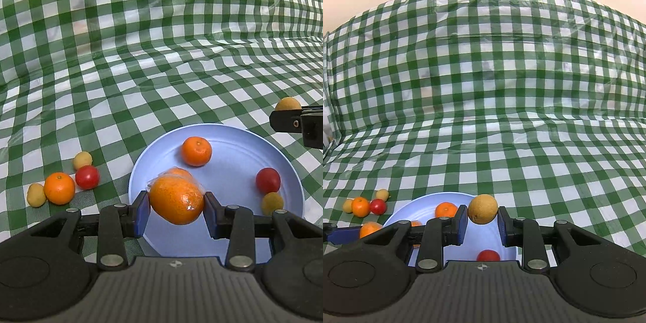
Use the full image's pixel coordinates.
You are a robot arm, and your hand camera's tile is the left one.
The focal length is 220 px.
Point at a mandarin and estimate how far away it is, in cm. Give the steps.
Position in the image: (197, 151)
Opposite edges: (180, 151), (212, 151)
Apparent span = 212 - 180 = 32 px
Physical span ≈ 3.8 cm
Depth = focal length · physical span / apparent span = 220 · 3.8 / 32 = 26.1 cm
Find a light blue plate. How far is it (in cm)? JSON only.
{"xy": [287, 165], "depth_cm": 24.9}
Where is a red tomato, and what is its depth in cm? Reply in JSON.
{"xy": [268, 180], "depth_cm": 23.4}
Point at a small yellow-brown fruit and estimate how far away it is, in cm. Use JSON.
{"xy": [272, 203], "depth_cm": 21.4}
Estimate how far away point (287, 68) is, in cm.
49.4
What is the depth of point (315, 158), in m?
0.289
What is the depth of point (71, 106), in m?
0.341
